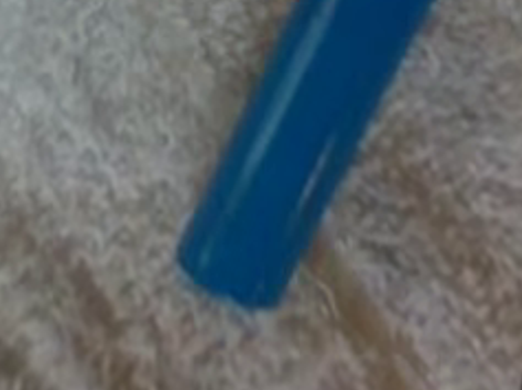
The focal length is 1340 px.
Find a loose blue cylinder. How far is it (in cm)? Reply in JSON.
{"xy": [318, 95], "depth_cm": 19.7}
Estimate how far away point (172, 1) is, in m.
0.213
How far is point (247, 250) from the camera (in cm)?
20.3
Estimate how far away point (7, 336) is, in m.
0.232
